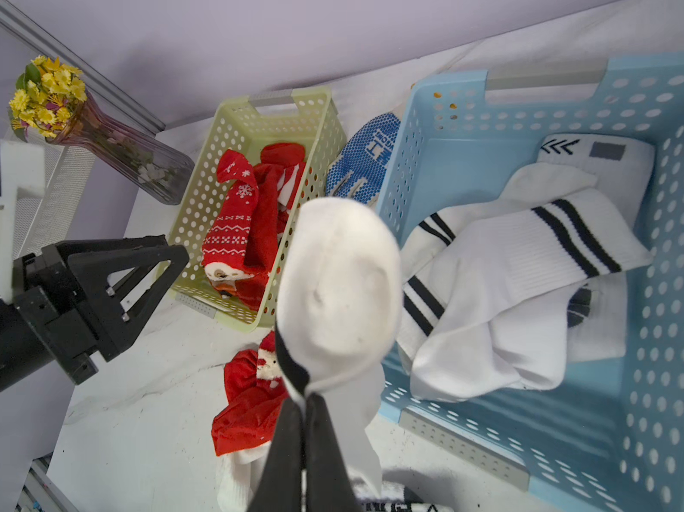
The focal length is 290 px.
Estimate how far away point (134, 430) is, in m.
0.47
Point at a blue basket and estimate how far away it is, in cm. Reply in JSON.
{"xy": [608, 437], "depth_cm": 22.1}
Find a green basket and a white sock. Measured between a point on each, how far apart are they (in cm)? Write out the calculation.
Green basket: pixel (243, 129), depth ≈ 50.2 cm
White sock: pixel (516, 256), depth ≈ 23.9 cm
Difference in the image plane ≈ 34.0 cm
Depth difference = 50.2 - 23.9 = 26.3 cm
Straight-line distance = sqrt(difference in the image plane^2 + depth difference^2) = sqrt(34.0^2 + 26.3^2) = 43.0 cm
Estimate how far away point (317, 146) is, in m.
0.35
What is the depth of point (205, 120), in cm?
62.6
